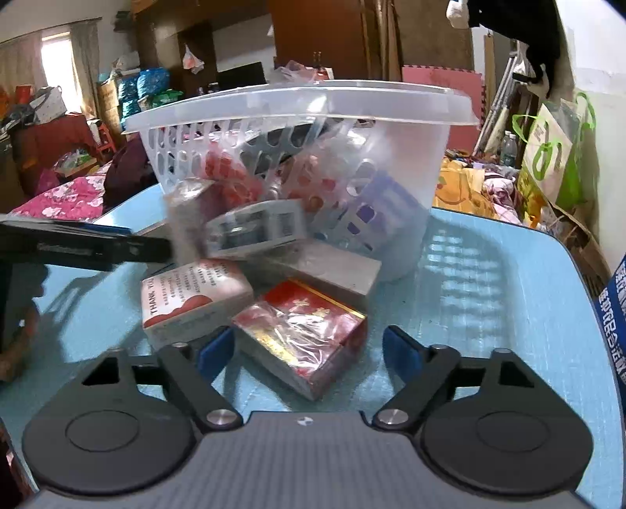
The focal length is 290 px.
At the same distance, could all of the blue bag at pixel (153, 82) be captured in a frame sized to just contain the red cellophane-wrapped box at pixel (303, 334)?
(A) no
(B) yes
(A)
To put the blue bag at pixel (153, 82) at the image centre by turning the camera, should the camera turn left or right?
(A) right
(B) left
(B)
